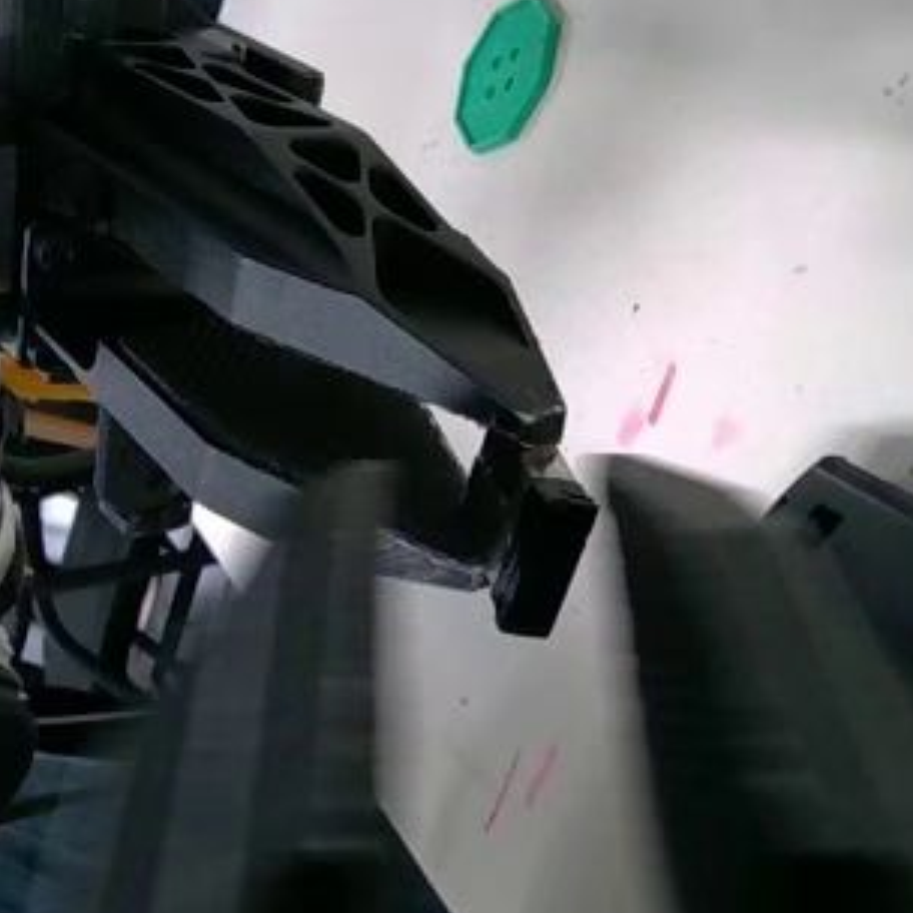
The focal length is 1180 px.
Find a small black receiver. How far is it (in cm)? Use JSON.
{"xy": [536, 542], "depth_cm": 10.7}
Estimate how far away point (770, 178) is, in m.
0.235
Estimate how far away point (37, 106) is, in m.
0.138
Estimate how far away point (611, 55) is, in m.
0.291
